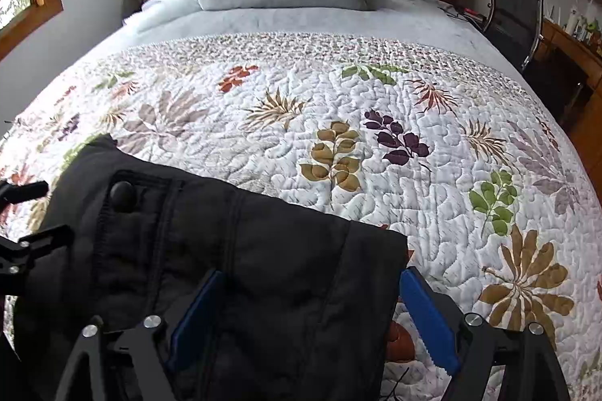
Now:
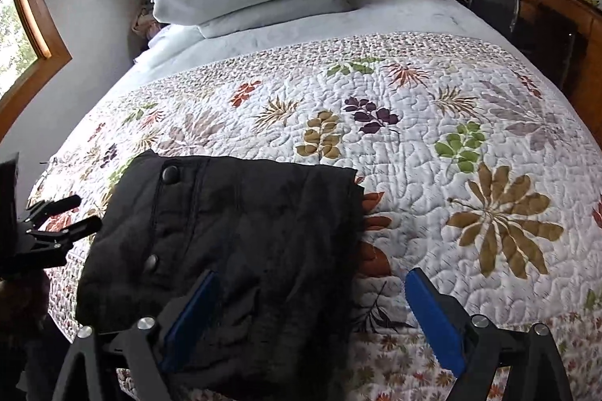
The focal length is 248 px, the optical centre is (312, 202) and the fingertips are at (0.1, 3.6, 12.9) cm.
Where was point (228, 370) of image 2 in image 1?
out of view
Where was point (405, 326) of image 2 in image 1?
out of view
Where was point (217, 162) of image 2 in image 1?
[196, 189]
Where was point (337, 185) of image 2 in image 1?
[385, 265]
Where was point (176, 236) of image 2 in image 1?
[130, 299]
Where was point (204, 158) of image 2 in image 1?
[176, 176]
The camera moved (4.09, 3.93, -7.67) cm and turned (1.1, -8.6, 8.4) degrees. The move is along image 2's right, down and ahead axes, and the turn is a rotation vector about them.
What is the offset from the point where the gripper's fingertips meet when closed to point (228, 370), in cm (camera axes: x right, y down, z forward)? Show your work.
Same point in image 1: out of view, so can't triangulate
Estimated depth ≈ 12.7 cm
Right of the camera ≈ -5.5 cm
Down from the camera ≈ 11.0 cm
From the fingertips = (right, down, depth) - fingertips = (-5.5, 11.0, 12.7) - (0.1, 3.6, 12.9) = (-5.6, 7.4, -0.2) cm
Is that point where the fingertips would close? no
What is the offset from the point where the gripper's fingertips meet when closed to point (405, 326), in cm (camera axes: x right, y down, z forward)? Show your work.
Same point in image 1: out of view, so can't triangulate
Estimated depth ≈ 17.4 cm
Right of the camera ≈ 7.6 cm
Down from the camera ≈ 10.2 cm
From the fingertips = (right, down, depth) - fingertips = (7.6, 10.2, 17.4) - (0.1, 3.6, 12.9) = (7.5, 6.6, 4.5) cm
Is that point where the fingertips would close? no
